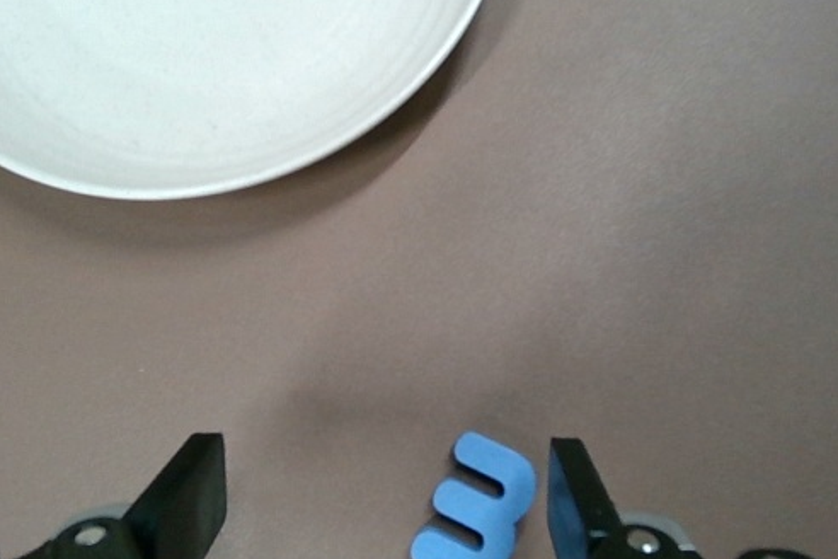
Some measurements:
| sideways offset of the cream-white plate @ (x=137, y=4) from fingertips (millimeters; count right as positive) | -88 |
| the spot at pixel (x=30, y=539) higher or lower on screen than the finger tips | lower |
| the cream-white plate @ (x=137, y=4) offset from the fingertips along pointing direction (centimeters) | 7.0 |
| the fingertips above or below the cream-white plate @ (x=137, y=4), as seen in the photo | below |
